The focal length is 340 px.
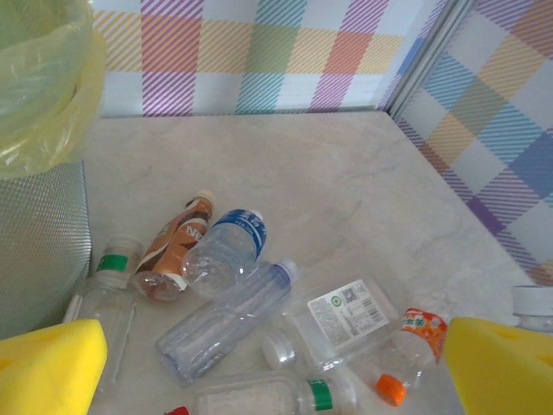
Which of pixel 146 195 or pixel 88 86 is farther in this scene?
pixel 146 195

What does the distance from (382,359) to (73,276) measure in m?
0.361

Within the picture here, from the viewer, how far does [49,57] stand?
0.169 metres

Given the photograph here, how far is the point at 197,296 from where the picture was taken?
40.4 centimetres

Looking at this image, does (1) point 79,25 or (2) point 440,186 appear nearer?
(1) point 79,25

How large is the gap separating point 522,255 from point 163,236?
683 mm

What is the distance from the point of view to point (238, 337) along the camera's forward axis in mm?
358

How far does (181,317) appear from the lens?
38.6 centimetres

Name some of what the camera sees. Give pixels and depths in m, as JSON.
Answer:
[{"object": "metal post", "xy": [428, 60], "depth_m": 0.749}]

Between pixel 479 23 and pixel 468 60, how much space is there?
0.223ft

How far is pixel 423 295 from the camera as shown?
19.72 inches

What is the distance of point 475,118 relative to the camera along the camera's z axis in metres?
0.704

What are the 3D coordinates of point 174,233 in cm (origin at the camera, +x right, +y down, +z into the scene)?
(-11.1, 2.8, 38.9)

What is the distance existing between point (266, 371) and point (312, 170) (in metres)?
0.353

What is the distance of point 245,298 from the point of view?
0.371 m

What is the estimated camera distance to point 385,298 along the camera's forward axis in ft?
1.359

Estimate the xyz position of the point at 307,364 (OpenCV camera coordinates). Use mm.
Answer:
(36, 159, 344)

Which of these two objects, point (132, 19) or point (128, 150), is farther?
point (128, 150)
